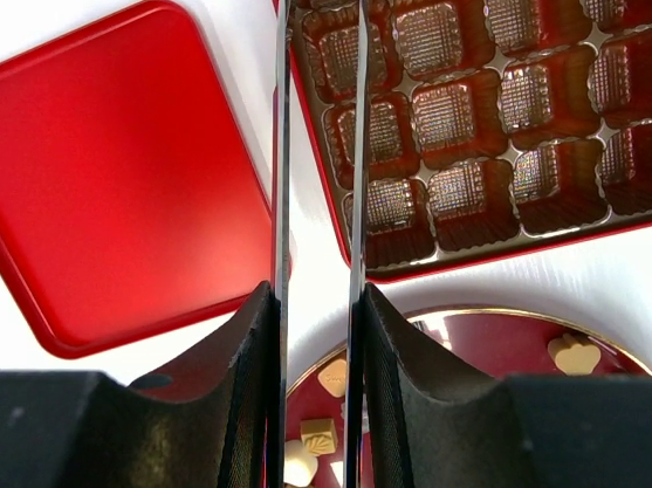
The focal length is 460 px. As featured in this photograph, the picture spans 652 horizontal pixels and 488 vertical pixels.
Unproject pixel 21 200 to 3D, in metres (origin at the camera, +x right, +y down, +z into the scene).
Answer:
(-0.198, -0.028, 0.297)

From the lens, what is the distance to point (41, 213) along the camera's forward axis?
29.8 centimetres

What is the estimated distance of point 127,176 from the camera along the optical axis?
287 mm

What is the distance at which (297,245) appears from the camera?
0.964ft

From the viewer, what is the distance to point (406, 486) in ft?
0.229

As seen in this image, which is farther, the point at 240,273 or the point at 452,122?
the point at 240,273

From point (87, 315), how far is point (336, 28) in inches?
9.82

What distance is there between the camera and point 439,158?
0.258 m

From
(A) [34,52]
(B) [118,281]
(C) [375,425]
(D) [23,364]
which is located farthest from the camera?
(D) [23,364]

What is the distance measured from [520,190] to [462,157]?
4.6 cm

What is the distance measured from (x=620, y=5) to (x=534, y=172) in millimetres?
94

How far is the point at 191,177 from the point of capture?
284 mm

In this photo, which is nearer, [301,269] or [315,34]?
[315,34]

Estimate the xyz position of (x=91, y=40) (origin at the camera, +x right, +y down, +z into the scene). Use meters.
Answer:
(-0.136, -0.118, 0.264)

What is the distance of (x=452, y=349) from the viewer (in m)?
0.304

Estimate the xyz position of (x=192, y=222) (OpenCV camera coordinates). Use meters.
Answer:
(-0.085, -0.013, 0.293)

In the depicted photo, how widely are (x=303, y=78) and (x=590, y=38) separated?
0.424 feet

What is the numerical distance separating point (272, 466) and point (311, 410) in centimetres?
22.0

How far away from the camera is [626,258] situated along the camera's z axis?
281 millimetres

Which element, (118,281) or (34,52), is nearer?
(34,52)

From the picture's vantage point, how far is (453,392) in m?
0.067

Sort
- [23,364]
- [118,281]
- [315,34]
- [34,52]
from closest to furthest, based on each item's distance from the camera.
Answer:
[315,34], [34,52], [118,281], [23,364]

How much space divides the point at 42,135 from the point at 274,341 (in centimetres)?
25.0
